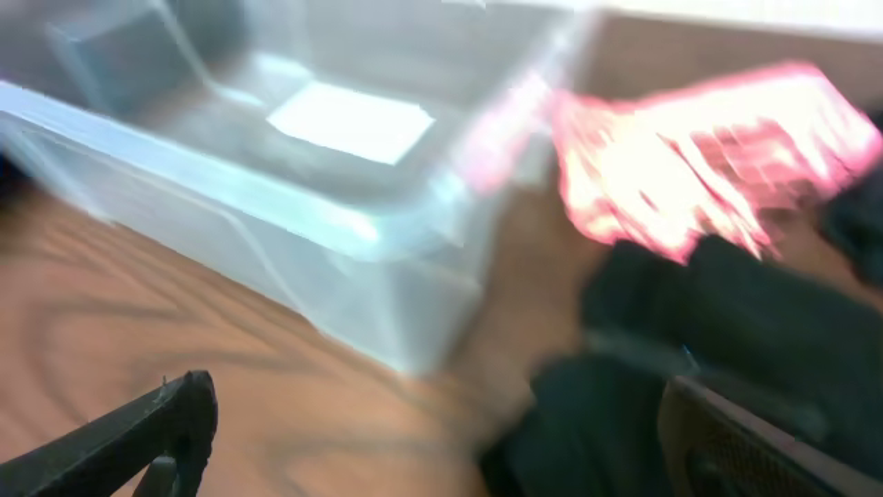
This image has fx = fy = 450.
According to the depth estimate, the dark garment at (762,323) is nineteen centimetres from the camera.
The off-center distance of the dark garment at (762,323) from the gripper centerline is fourteen centimetres right.
